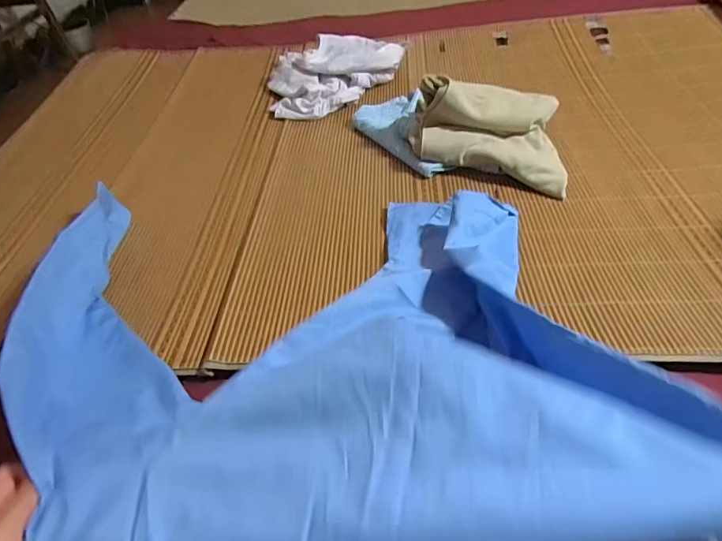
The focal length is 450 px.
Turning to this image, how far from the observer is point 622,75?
3.093 ft

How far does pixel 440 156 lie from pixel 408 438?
0.507 metres

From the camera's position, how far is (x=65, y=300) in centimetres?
54.2

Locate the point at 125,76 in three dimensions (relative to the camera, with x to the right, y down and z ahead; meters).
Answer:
(-0.556, -0.457, 1.049)

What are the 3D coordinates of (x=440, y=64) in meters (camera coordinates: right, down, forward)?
(0.184, -0.478, 1.045)

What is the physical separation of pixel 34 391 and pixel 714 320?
72.7 centimetres

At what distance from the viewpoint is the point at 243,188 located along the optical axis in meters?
0.753

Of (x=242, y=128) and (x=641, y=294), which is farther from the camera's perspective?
(x=242, y=128)

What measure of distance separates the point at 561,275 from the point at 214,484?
50.2 centimetres

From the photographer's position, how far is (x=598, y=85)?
93.4cm

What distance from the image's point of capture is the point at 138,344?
531mm

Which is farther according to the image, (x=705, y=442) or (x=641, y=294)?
(x=641, y=294)

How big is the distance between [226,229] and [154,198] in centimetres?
15.8

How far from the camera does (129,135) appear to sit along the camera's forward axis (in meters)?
0.895

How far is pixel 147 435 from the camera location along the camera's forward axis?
39.1 cm

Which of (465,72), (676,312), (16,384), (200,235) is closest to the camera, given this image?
(16,384)

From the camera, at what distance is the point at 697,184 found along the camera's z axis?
2.279ft

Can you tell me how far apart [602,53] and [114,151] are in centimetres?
105.8

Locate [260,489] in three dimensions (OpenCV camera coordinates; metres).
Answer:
(-0.074, 0.161, 0.330)

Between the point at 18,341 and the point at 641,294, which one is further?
the point at 641,294

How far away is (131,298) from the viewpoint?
1.940 feet

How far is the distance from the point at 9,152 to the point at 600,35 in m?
1.296

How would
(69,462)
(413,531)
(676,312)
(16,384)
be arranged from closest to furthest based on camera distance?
(413,531)
(69,462)
(16,384)
(676,312)
